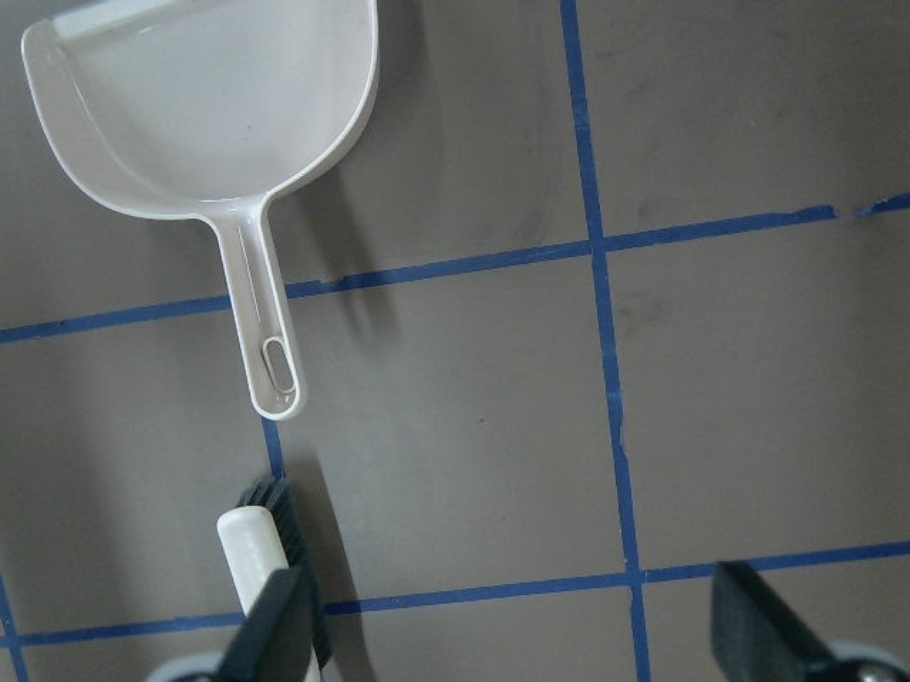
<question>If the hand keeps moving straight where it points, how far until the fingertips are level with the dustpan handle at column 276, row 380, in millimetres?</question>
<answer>221 mm from the fingertips.</answer>
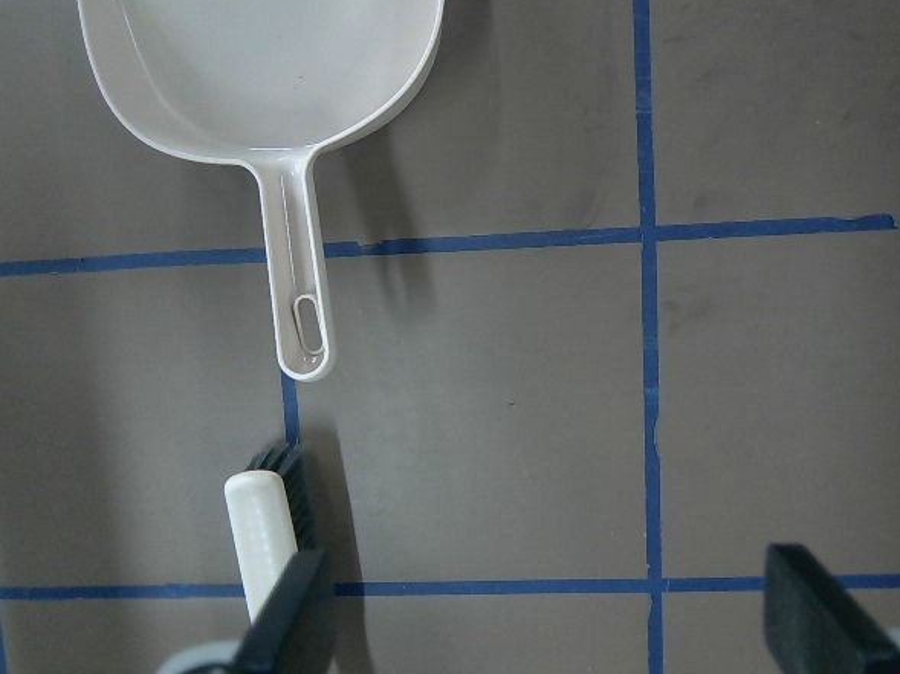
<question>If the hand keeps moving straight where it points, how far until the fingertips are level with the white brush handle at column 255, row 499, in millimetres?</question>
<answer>270 mm from the fingertips.</answer>
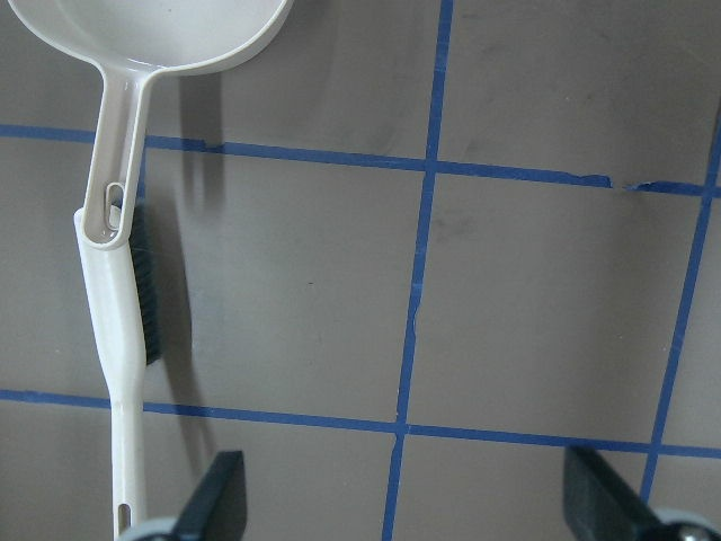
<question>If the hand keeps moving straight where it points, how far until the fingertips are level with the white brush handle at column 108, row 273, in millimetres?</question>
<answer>245 mm from the fingertips.</answer>
